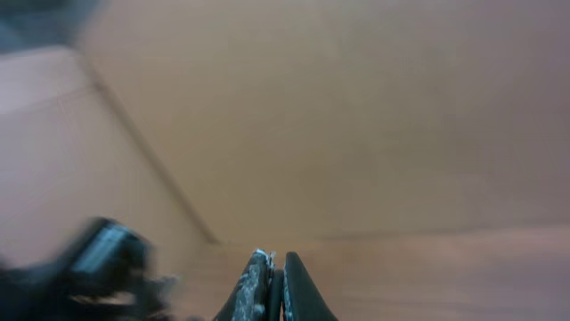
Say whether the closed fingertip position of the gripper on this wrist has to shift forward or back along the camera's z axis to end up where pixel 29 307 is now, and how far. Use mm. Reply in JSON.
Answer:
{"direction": "forward", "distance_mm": 124}

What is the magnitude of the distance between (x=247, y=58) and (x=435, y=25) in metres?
0.326

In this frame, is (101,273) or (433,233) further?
(433,233)

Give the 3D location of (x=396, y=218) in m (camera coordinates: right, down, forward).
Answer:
(0.241, 0.125, 0.610)

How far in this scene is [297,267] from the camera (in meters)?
0.079

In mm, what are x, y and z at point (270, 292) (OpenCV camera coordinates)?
(-3, 32, 69)

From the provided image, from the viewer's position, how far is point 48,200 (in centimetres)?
71.9

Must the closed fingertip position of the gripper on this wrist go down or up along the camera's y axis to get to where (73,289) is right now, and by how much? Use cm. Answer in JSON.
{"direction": "down", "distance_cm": 7.7}

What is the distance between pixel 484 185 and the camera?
1.616 feet

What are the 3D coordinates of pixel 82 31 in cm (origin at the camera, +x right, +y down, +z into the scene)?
(-51.8, -32.9, 74.1)

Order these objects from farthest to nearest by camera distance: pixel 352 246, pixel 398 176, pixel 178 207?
pixel 178 207 > pixel 352 246 > pixel 398 176

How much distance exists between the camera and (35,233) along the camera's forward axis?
0.686 m

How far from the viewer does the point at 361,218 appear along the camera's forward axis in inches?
25.66

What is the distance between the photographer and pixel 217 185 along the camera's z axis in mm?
826

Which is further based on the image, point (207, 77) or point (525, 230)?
point (207, 77)

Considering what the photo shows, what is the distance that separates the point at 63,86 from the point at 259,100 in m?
0.600

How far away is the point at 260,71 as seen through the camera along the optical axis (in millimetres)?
565

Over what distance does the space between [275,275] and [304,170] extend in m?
0.577

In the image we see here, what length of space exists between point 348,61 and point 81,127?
2.475ft

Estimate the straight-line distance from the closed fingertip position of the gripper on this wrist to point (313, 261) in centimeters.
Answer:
67.5

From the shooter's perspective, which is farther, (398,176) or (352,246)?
(352,246)

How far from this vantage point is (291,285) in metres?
0.070

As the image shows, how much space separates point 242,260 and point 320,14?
731mm

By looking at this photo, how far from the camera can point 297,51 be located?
0.509m

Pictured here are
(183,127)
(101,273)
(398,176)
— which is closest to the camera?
(101,273)

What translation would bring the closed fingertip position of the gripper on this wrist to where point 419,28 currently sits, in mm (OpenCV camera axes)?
(197, -223, 318)

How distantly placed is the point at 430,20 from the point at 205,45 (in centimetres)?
41.2
